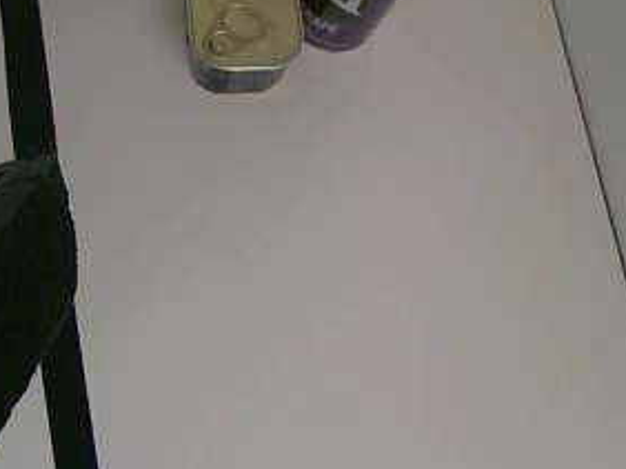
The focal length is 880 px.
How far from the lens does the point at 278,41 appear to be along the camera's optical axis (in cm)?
43.9

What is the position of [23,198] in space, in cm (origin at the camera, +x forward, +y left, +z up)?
(10.1, 3.1, 0.4)

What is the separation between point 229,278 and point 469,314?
0.431ft

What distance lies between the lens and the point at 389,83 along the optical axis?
0.499m

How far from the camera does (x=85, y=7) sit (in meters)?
0.471

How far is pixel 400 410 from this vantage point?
0.466 meters

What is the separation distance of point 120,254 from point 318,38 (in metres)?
0.154

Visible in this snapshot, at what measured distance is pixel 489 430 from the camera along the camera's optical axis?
1.555 feet

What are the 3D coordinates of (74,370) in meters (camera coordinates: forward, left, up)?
(0.440, 0.110, -0.062)

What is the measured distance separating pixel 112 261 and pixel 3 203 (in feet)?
1.177

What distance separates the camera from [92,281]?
1.471 feet

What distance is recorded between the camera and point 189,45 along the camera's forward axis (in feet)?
1.482

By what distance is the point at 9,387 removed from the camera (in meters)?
0.099

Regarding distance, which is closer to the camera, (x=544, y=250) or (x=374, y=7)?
(x=374, y=7)

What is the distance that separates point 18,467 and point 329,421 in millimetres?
144

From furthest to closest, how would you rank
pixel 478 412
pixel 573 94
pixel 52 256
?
pixel 573 94 → pixel 478 412 → pixel 52 256

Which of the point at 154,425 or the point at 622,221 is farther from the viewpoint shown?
the point at 622,221

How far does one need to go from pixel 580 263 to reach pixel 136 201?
25.1 centimetres

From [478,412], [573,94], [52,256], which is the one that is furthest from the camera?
[573,94]

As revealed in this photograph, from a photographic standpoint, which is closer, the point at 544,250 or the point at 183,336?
the point at 183,336

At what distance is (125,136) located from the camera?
1.520ft

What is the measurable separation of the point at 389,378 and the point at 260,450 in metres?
0.074

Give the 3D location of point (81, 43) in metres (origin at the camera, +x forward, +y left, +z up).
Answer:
(0.467, 0.120, 0.101)
